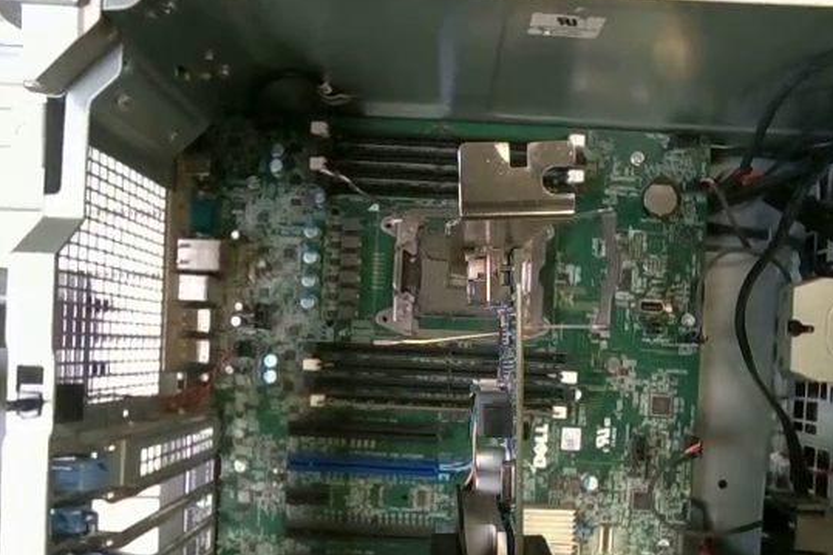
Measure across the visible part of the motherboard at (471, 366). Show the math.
Real size ≈ 28.7 cm
Opposite edges: (213, 378), (698, 357)
Size in pixels = sqrt((698 - 213)^2 + (378 - 357)^2) = 485 px
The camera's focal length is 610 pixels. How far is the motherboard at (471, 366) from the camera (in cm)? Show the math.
Depth = focal length * real size / size in pixels = 610 * 28.7 / 485 = 36.1 cm
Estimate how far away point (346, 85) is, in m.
0.33
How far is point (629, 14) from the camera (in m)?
0.24
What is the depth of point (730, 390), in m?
0.37
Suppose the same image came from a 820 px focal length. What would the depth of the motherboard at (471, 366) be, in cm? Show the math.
Depth = focal length * real size / size in pixels = 820 * 28.7 / 485 = 48.5 cm
